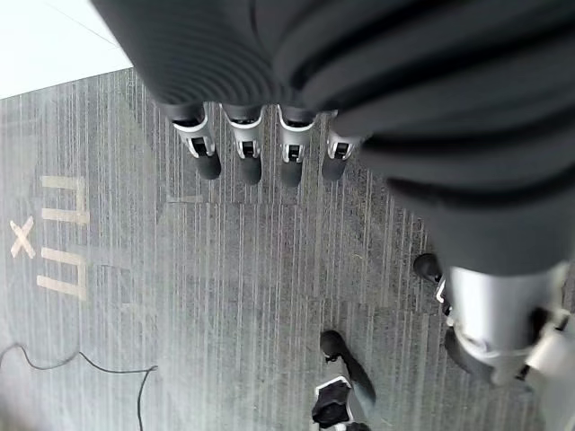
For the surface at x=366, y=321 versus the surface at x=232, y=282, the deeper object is the surface at x=232, y=282.
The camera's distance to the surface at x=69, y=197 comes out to 42 inches.
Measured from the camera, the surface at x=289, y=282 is 30 inches away.
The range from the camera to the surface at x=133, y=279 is 38 inches.
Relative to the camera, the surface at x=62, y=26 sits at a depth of 28 inches.
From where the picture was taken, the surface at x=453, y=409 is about 25 inches away.
